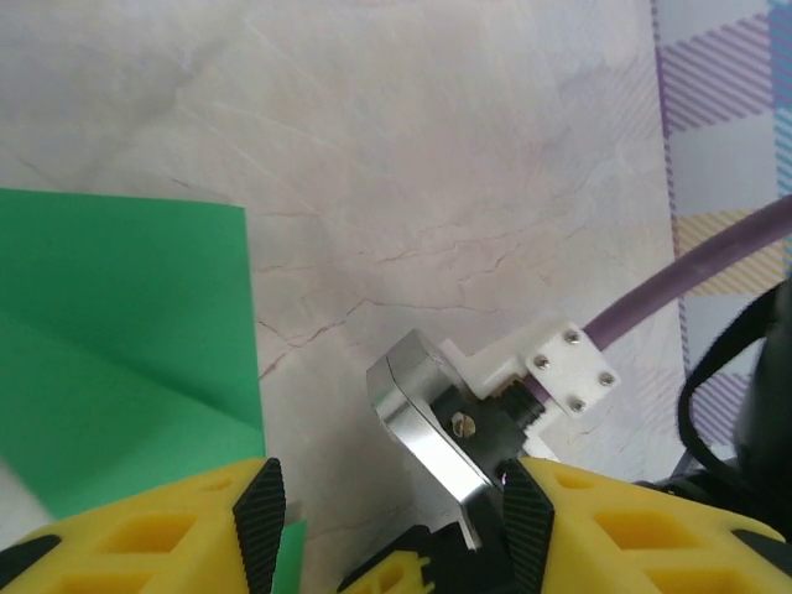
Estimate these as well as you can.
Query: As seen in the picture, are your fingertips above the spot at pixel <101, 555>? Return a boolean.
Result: True
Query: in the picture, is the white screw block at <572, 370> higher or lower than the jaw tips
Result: Higher
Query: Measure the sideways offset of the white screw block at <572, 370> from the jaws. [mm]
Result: 42 millimetres to the right
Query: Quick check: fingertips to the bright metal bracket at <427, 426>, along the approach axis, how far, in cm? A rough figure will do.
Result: 3 centimetres
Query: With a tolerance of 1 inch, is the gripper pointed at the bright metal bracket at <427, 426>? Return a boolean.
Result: True
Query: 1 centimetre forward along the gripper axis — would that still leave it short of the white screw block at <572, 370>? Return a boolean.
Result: True
